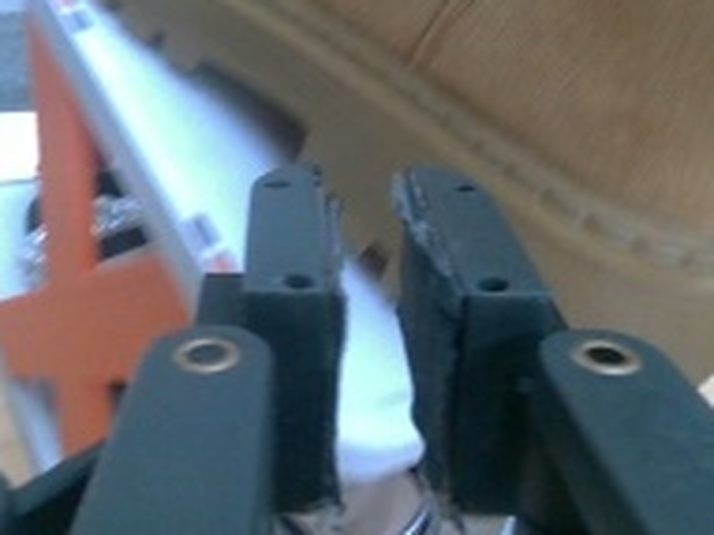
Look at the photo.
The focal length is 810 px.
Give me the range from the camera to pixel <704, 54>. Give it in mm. approx. 154 mm
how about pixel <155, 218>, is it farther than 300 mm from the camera no
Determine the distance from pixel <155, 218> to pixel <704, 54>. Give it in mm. approx. 120 mm
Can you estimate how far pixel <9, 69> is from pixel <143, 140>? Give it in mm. approx. 1414 mm
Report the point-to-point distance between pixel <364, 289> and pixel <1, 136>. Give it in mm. approx. 310 mm
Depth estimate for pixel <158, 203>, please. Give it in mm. approx. 183 mm
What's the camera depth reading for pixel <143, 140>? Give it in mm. approx. 192 mm
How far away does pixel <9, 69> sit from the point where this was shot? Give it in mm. approx. 1435 mm
